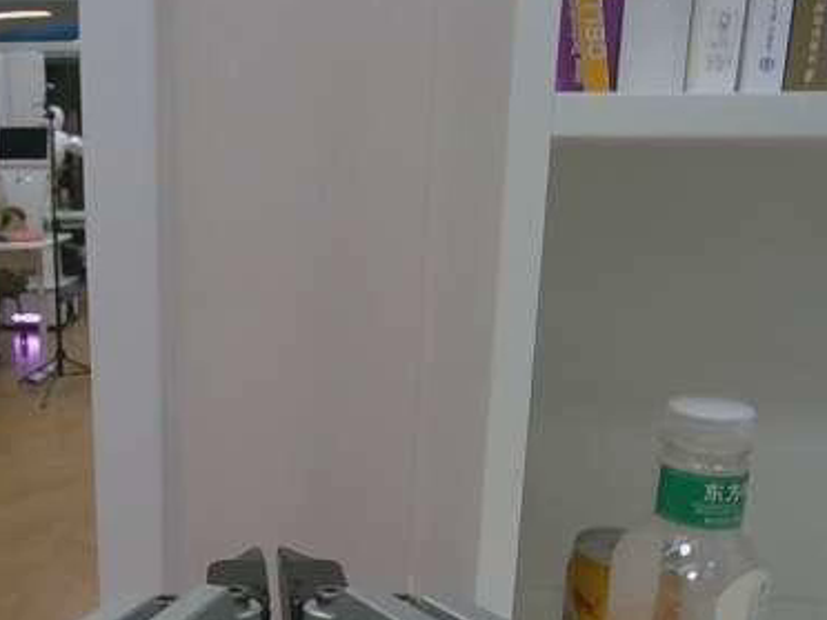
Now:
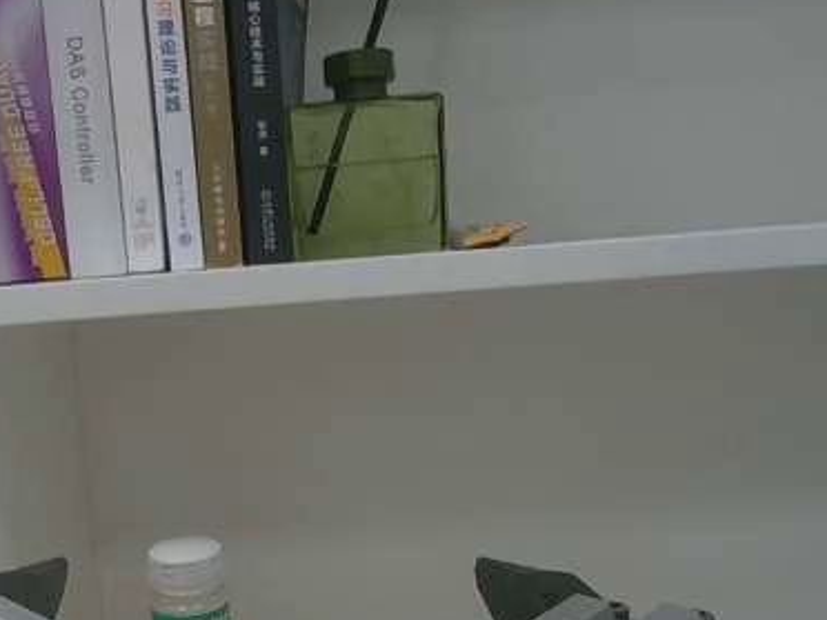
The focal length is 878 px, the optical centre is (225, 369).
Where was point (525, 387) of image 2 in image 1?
out of view
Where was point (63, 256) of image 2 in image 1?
[611, 75]
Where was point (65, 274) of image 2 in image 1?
[610, 94]
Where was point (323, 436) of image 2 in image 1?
[711, 317]
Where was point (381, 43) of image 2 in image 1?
out of view
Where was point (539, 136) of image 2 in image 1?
out of view
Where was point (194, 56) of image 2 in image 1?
out of view
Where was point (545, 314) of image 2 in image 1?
out of view
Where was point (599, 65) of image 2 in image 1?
out of view
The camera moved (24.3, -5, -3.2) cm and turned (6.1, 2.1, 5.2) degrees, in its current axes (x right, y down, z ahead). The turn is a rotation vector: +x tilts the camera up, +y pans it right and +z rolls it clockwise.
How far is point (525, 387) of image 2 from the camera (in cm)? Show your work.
Match in image 1: out of view, so can't triangulate
Depth by eye: about 64.2 cm
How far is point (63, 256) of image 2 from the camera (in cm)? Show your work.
Match in image 1: (611, 75)
Lens distortion: small
With the camera's turn undone = (611, 75) rotated by (-6.1, -2.1, -5.2) degrees = (539, 149)
Shift in x = 539 - 63 = 476 px
Pixels from centre = 539 - 225 = 314 px
Depth = (focal length * move right - pixels from centre * move ahead) / shift = (878 * 24.3 - 314 * (-3.2)) / 476 = (21335.4 - (-1004.8)) / 476 = 22340.2 / 476 = 46.9 cm
